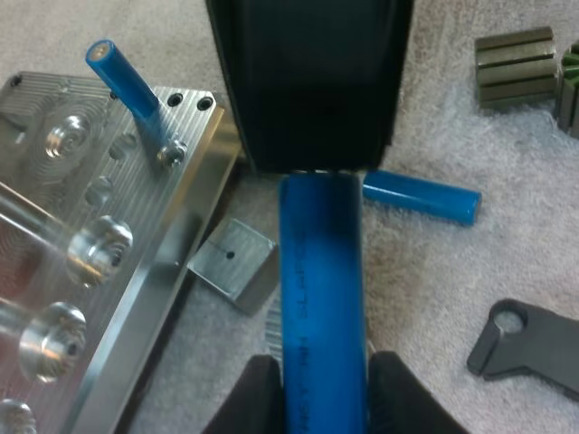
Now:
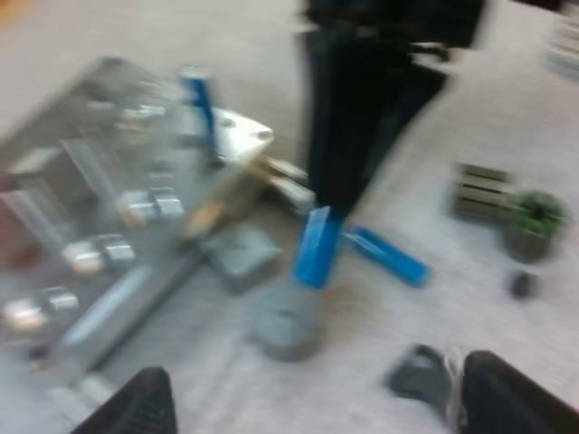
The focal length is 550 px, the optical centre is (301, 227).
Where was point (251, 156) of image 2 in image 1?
[200, 135]
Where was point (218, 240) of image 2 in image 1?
[202, 253]
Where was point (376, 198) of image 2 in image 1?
hidden
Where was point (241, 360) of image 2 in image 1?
hidden
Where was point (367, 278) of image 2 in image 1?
[401, 233]
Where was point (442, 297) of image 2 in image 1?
[507, 225]
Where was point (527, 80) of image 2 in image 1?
out of view
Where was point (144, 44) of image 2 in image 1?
[54, 48]
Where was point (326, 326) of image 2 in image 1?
[370, 314]
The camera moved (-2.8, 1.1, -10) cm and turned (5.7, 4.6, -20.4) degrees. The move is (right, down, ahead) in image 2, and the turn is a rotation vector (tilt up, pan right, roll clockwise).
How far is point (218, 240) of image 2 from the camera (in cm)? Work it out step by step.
In image 1: (202, 253)
Lens distortion: small
With the camera's turn undone = (202, 253) rotated by (-5.7, -4.6, 20.4) degrees = (143, 263)
Disparity in x = 143 − 218 = -75 px
Pixels from centre = 143 − 301 = -158 px
Depth = (focal length × move right − pixels from centre × move ahead) ÷ disparity = (550 × (-2.8) − (-158) × (-10)) ÷ (-75) = (-1540 − 1580) ÷ (-75) = -3120 ÷ (-75) = 41.6 cm
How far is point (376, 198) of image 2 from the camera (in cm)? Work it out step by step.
In image 1: hidden, so can't triangulate
Depth by eye ≈ 45.5 cm
